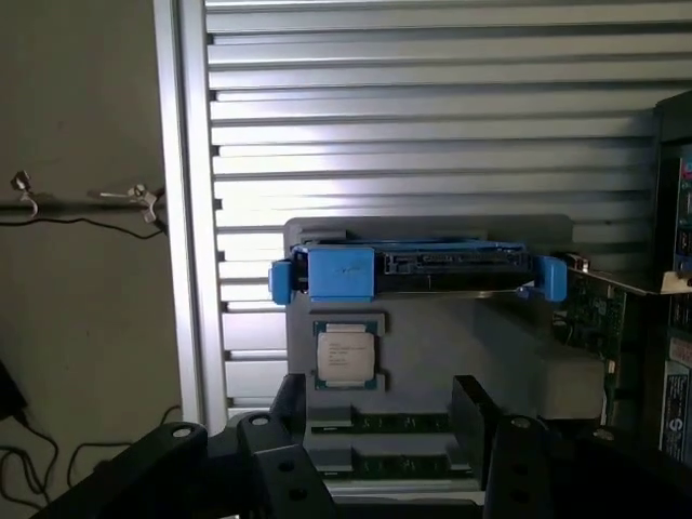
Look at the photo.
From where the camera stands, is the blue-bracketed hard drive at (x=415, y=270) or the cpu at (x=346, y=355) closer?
blue-bracketed hard drive

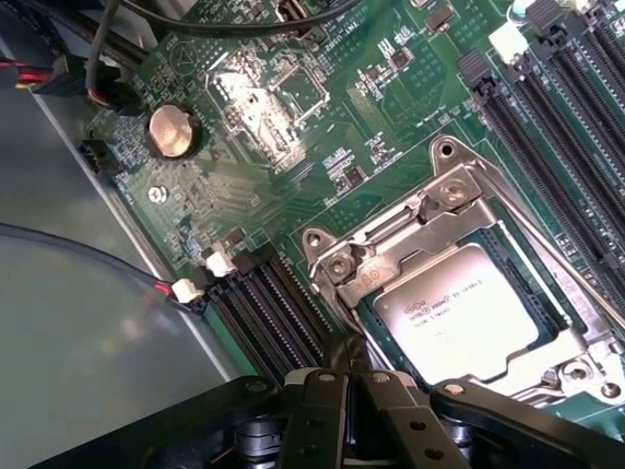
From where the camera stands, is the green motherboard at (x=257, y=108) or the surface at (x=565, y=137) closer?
surface at (x=565, y=137)

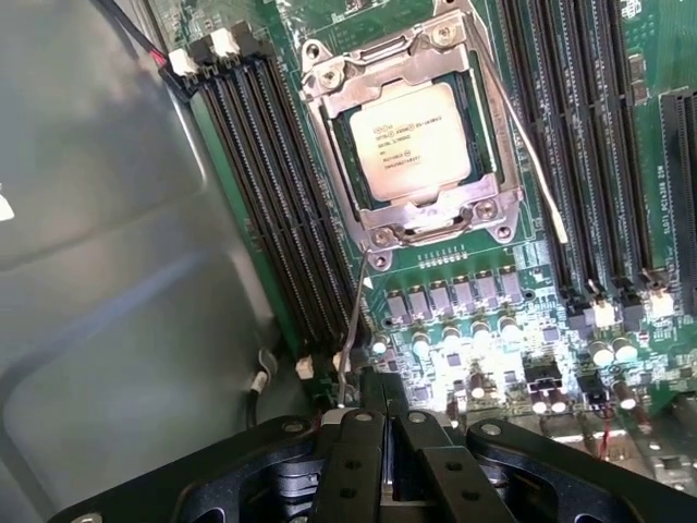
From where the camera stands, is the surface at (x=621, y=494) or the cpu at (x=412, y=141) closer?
surface at (x=621, y=494)

